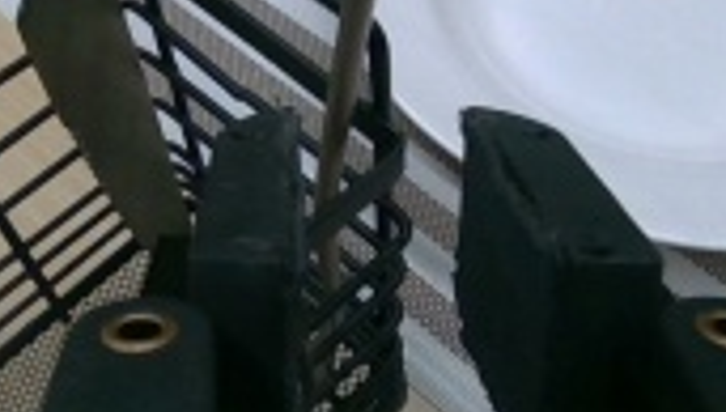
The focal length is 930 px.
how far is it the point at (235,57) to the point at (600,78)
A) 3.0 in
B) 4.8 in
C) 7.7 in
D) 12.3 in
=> B) 4.8 in
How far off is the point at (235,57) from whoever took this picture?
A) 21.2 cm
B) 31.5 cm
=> B) 31.5 cm
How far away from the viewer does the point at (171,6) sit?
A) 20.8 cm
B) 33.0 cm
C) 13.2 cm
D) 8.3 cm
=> B) 33.0 cm
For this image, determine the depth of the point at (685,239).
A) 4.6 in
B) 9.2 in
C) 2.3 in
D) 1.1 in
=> B) 9.2 in
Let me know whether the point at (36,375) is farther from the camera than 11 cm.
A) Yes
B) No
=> A) Yes
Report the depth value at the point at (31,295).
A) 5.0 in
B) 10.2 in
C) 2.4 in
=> B) 10.2 in
